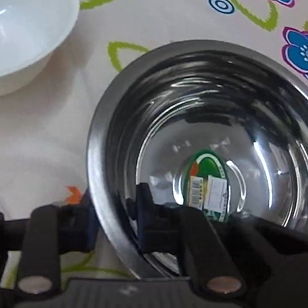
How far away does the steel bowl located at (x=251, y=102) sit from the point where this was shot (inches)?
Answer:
It's roughly 7.4 in from the lens.
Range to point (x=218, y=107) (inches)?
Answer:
The camera is 7.4 in from point (x=218, y=107).
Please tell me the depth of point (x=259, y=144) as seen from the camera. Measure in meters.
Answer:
Point (x=259, y=144) sits about 0.191 m away.
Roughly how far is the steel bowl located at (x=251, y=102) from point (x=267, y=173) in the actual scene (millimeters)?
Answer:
Around 44 mm.
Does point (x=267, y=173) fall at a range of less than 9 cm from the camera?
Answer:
nope
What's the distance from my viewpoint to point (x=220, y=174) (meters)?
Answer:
The camera is 0.183 m from point (x=220, y=174).
